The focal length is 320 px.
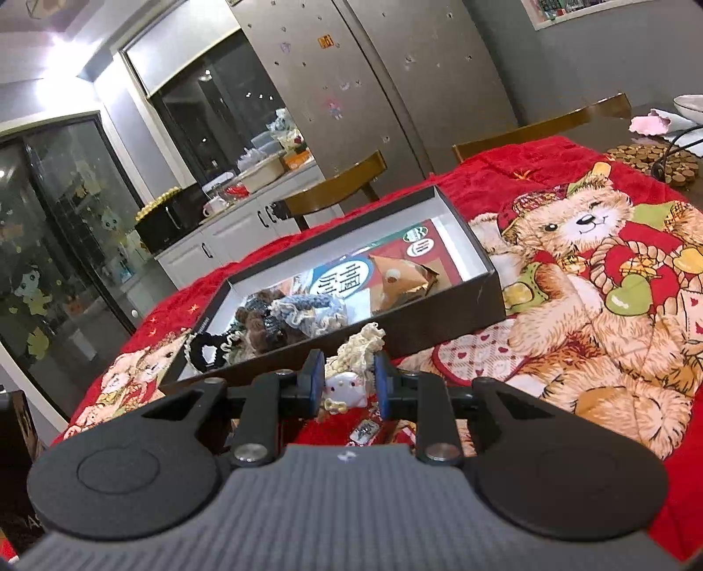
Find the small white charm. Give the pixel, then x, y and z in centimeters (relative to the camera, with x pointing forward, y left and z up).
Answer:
[347, 389], at (14.0, 0.0, -4.9)

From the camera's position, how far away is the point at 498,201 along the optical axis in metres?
0.338

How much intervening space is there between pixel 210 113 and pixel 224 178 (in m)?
0.538

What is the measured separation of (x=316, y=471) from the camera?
5.2 centimetres

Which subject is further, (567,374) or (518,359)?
(518,359)

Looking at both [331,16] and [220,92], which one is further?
[220,92]

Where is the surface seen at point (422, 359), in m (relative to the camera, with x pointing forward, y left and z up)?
(0.217, -0.051, -0.055)

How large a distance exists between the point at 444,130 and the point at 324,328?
1.284 meters

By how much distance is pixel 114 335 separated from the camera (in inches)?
64.63

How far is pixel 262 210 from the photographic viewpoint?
1843 mm

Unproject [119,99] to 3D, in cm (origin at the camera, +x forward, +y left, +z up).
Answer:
(181.6, 179.2, 141.0)

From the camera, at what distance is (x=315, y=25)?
1064 millimetres

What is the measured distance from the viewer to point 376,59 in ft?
3.727

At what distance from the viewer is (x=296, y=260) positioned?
0.435m

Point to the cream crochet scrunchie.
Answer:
(358, 352)

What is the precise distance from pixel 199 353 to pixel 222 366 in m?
0.033

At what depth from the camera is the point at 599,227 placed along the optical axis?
21.8cm

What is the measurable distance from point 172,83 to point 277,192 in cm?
134.2

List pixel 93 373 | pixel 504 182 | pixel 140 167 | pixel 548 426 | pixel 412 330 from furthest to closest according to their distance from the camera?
1. pixel 140 167
2. pixel 93 373
3. pixel 504 182
4. pixel 412 330
5. pixel 548 426
